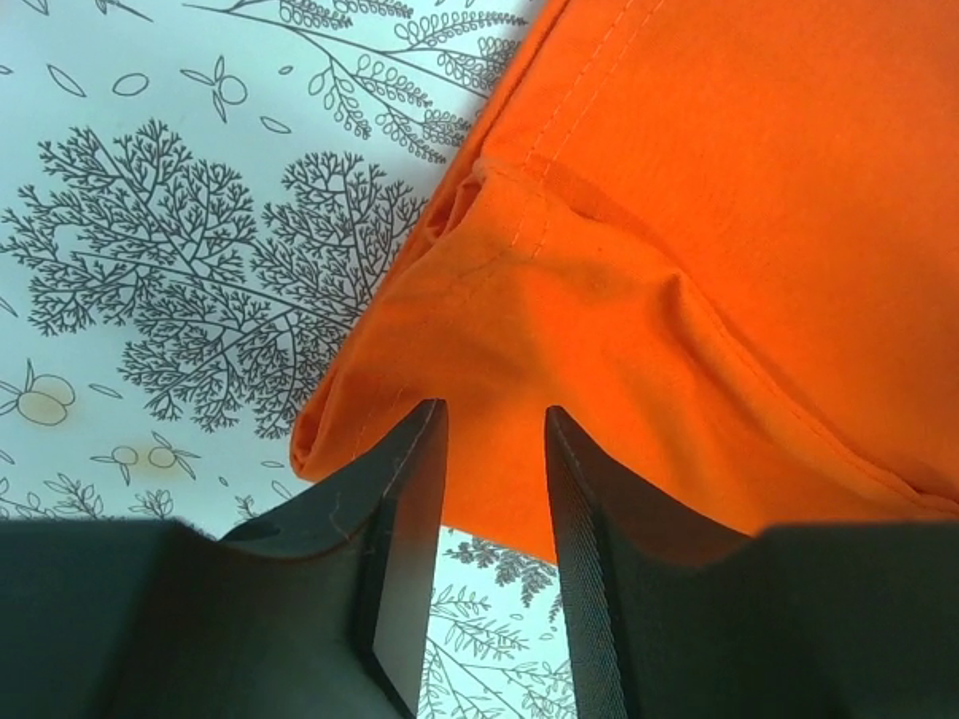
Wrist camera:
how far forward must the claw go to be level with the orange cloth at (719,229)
Something like 0.047 meters.
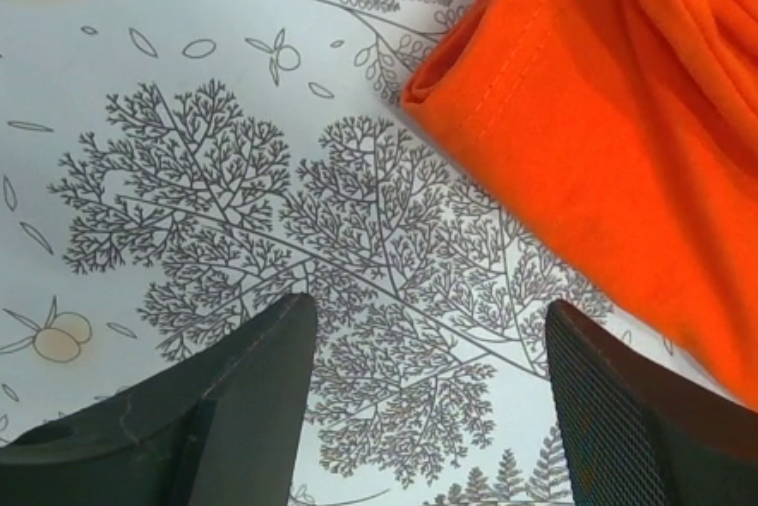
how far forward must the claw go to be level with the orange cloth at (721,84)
Something like 0.043 meters.
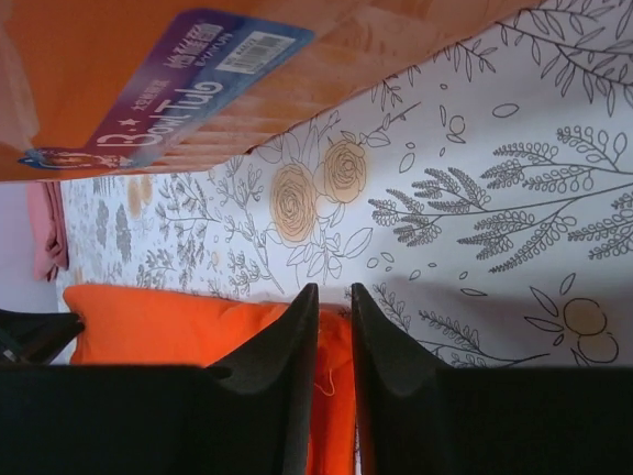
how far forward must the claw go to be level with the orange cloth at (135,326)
Something like 0.122 meters.
